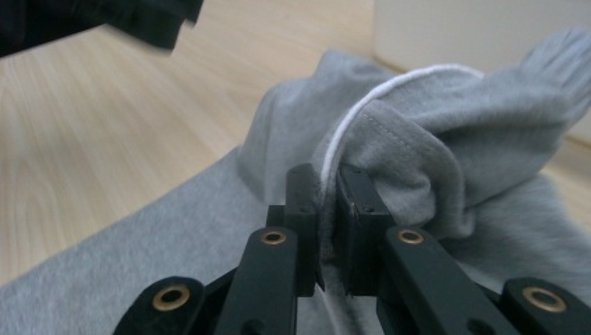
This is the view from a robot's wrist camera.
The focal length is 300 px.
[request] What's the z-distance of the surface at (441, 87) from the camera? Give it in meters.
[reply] Approx. 0.124 meters.
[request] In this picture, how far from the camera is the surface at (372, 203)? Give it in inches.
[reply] Approx. 3.1 inches.
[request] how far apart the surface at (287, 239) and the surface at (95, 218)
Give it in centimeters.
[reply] Approx. 19.4 centimeters.
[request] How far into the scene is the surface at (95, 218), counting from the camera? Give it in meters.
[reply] Approx. 0.206 meters.
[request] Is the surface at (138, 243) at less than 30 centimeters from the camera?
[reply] Yes.
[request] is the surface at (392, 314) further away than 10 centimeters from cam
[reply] No.
